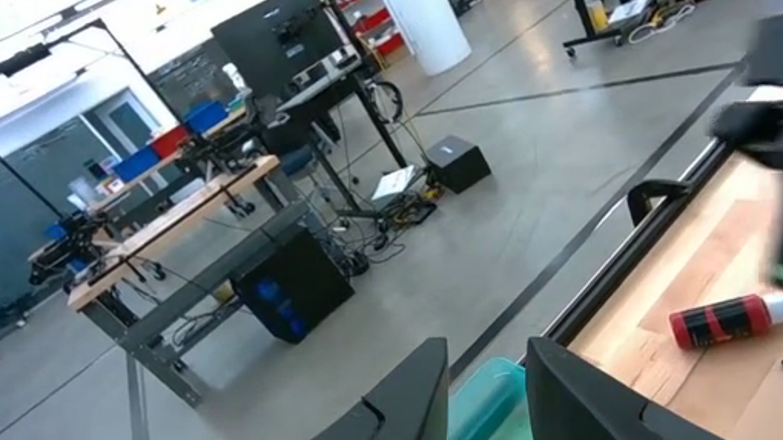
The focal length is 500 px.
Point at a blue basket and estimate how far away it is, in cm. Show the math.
Position in the image: (140, 163)
Endpoints: (118, 175), (154, 153)
Size in pixels = √((154 − 118)² + (175 − 153)²) = 42 px
Physical size ≈ 36.2 cm
Distance = focal length × physical size / size in pixels = 500 × 36.2 / 42 = 431.0 cm
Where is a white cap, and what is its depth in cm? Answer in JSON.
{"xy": [782, 304], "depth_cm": 41.6}
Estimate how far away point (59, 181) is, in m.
4.63
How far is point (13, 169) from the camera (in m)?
4.38
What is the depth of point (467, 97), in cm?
502.4
